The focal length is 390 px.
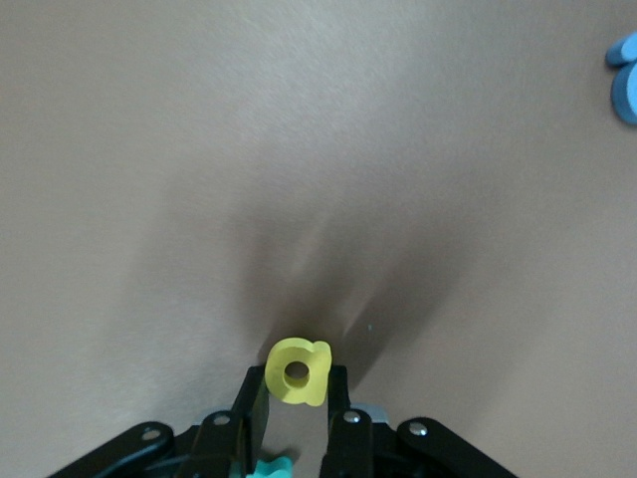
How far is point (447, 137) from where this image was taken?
0.146 m

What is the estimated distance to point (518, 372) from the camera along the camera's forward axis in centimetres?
16.3

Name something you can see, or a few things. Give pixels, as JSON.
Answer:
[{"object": "teal letter", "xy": [267, 468]}]

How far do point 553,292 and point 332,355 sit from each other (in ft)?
0.311

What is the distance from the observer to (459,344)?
160 mm

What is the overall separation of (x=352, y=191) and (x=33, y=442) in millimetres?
171

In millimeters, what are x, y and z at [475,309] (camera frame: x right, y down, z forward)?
(63, 27, 158)

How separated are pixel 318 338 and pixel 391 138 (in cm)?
8.4

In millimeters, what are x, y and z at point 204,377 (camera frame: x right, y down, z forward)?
(-49, 56, 160)

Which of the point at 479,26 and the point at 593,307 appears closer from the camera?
the point at 479,26

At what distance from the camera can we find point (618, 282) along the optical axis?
0.517 feet

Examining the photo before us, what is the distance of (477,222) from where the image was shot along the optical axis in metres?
0.152

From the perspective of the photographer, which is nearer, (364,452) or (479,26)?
(364,452)

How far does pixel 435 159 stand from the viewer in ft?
0.482

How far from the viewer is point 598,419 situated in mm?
168

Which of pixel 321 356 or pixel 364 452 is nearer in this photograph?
pixel 364 452

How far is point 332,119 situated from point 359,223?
4.1 cm

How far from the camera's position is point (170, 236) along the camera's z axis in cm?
14.9
